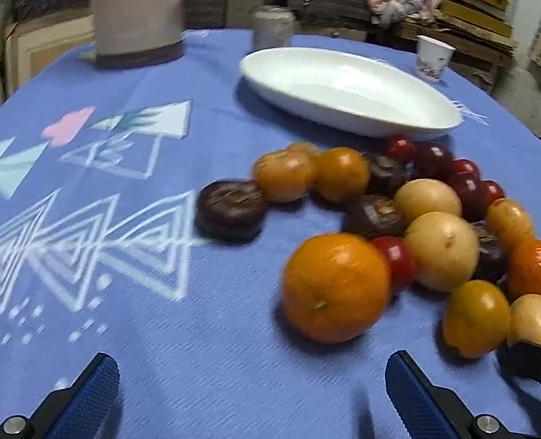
camera depth of the paper cup near (434, 57) - 52.9 centimetres
the large orange near (335, 287)-the tin can near (272, 26) closer to camera - The large orange
spatial distance the large orange near (335, 287) to the tin can near (272, 26) - 47.1 centimetres
the spot at pixel (210, 229) vs the spot at pixel (500, 112) nearer - The spot at pixel (210, 229)
the spot at pixel (272, 34) depth value - 46.6 centimetres
3D dist the spot at pixel (91, 93) to the paper cup near (434, 57) - 58.7 centimetres
depth at the spot at pixel (421, 253) - 16.1 centimetres
sensor-to-spot at pixel (184, 244) distance - 18.2 centimetres
